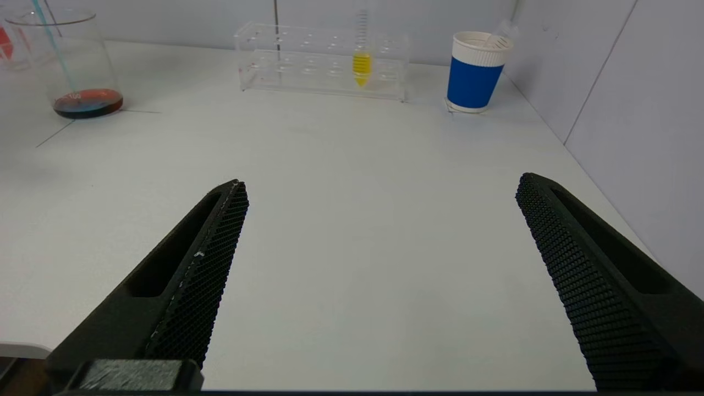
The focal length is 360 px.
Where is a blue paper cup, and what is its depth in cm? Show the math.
Position in the image: (477, 64)
Endpoints: (474, 112), (484, 32)
Size in pixels = √((484 - 474)² + (112 - 32)²) = 81 px
True size ≈ 11.0 cm
Depth = focal length × true size / size in pixels = 360 × 11.0 / 81 = 48.9 cm
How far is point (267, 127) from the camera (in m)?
0.429
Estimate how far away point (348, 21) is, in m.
0.619
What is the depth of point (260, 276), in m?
0.260
